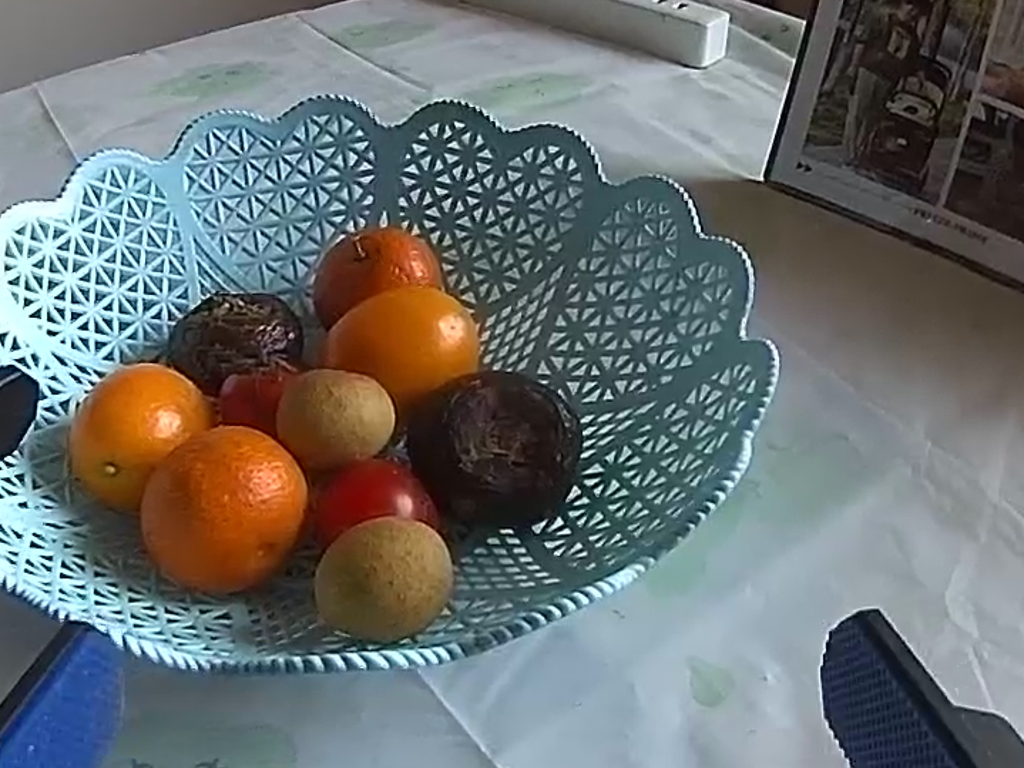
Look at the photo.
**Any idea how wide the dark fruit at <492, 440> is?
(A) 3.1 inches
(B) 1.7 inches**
(B)

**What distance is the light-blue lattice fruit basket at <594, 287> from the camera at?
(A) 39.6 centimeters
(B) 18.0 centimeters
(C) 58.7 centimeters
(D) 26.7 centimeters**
(D)

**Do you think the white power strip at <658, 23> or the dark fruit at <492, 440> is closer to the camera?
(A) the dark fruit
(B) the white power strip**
(A)

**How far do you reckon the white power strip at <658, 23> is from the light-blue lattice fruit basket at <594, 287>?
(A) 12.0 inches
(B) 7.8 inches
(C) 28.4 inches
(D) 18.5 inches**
(A)

